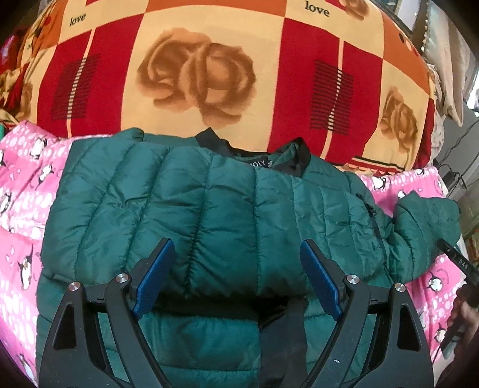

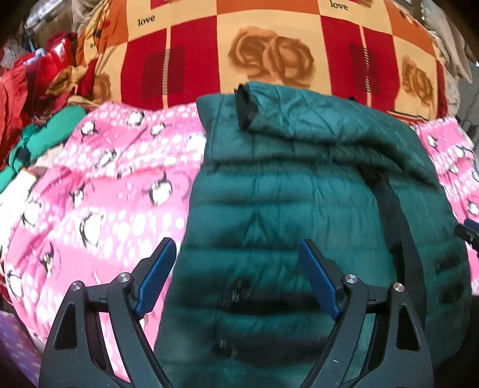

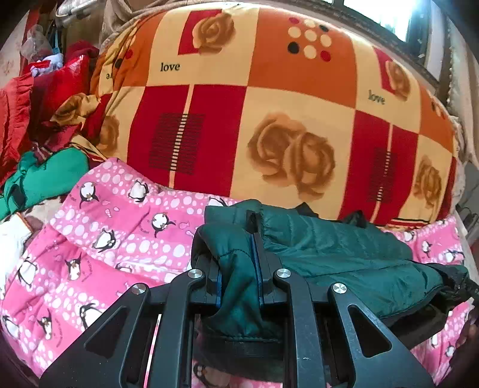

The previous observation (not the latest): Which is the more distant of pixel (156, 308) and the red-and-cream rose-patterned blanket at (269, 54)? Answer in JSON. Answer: {"answer": "red-and-cream rose-patterned blanket at (269, 54)"}
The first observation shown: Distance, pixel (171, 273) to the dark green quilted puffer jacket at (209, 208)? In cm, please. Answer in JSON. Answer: {"answer_cm": 6.4}
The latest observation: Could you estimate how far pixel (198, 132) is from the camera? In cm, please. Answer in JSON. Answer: {"answer_cm": 39.1}
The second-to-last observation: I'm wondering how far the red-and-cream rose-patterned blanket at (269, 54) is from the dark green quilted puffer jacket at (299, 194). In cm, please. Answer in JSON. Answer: {"answer_cm": 35.7}
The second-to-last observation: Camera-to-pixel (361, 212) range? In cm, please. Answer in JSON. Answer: {"answer_cm": 16.5}
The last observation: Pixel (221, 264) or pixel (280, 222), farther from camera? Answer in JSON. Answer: {"answer": "pixel (280, 222)"}
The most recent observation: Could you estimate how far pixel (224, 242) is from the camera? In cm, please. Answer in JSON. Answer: {"answer_cm": 10.2}
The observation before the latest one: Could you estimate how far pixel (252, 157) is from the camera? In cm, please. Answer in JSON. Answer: {"answer_cm": 20.0}
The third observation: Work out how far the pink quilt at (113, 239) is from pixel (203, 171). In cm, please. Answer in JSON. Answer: {"answer_cm": 23.4}
